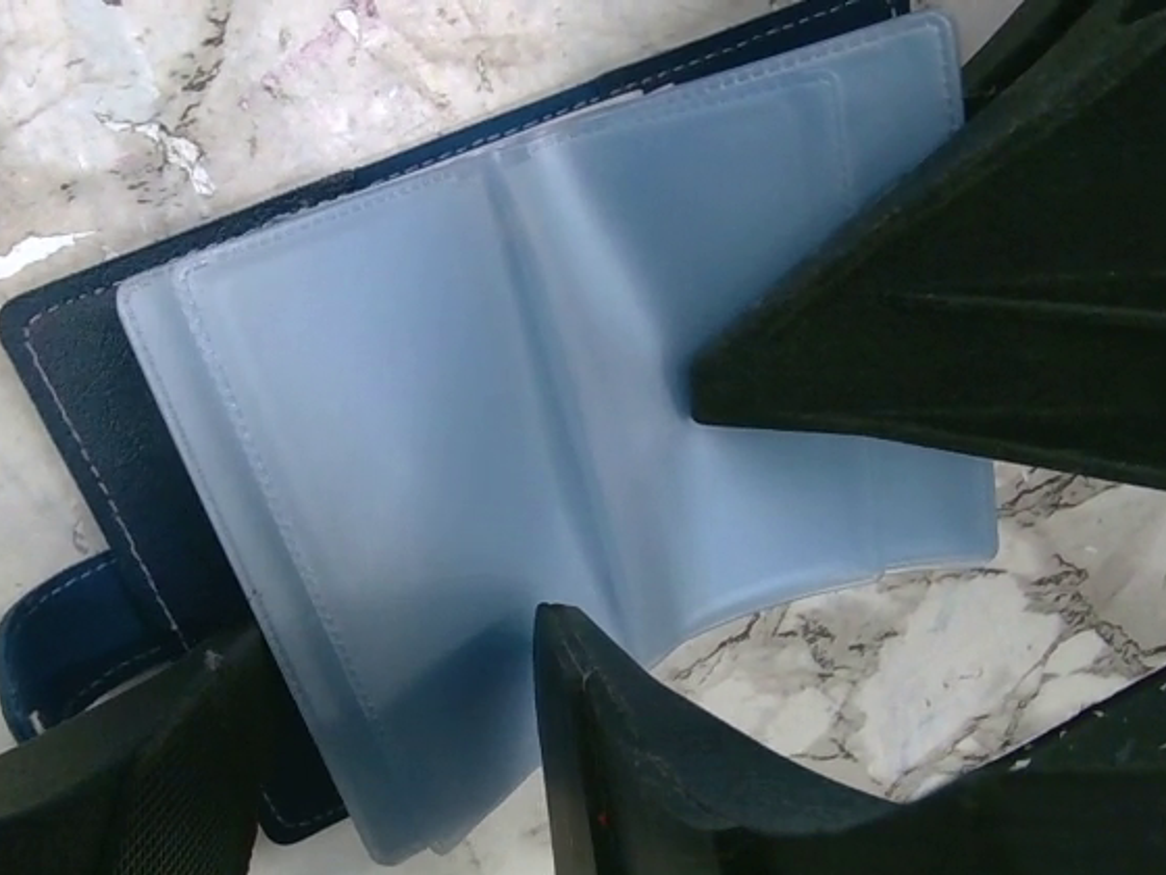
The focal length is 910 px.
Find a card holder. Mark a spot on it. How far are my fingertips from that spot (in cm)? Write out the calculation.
Where the fingertips would meet: pixel (407, 624), depth: about 14.9 cm
Card holder: pixel (415, 353), depth: about 14.1 cm
Ahead = object depth - fingertip depth = 14.1 - 14.9 = -0.8 cm
Right of the fingertips: about 0.2 cm
Down from the fingertips: about -4.3 cm
Straight-line distance = sqrt(ahead^2 + right^2 + down^2) = sqrt((-0.8)^2 + 0.2^2 + (-4.3)^2) = 4.4 cm
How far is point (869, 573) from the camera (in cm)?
17.5
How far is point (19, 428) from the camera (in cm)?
13.9
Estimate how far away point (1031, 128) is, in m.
0.109
